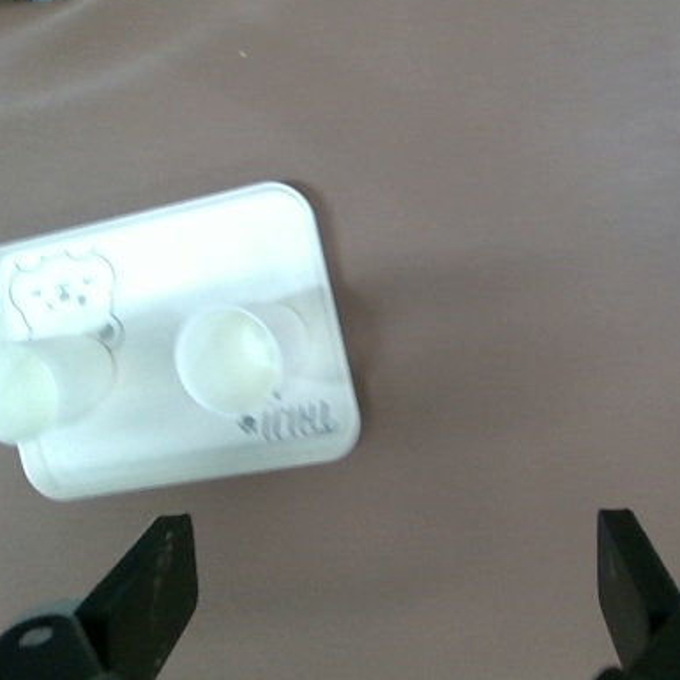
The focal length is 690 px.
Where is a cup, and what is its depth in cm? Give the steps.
Position in the image: (25, 385)
Edge pixels: (35, 339), (44, 430)
Size in the image = √((44 − 35)² + (430 − 339)²) = 91 px
True size ≈ 7.0 cm
Depth = focal length × true size ÷ size in the image = 690 × 7.0 ÷ 91 = 53.1 cm
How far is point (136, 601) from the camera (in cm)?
12.0
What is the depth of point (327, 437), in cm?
54.1
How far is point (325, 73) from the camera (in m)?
0.514
